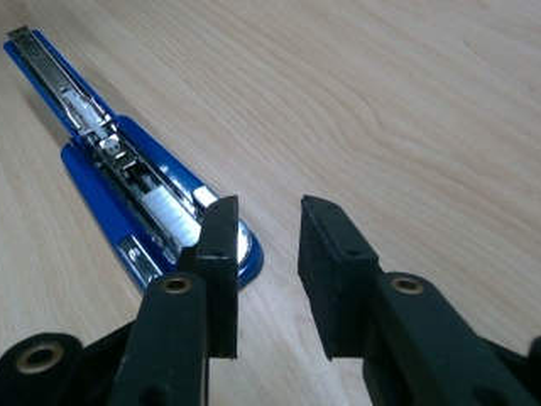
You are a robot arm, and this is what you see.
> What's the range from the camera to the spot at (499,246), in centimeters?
approximately 18.4 centimeters
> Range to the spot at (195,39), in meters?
approximately 0.282 meters
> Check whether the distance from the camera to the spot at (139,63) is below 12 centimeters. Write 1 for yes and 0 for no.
0
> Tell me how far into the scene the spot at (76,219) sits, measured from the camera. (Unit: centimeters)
approximately 19.3 centimeters
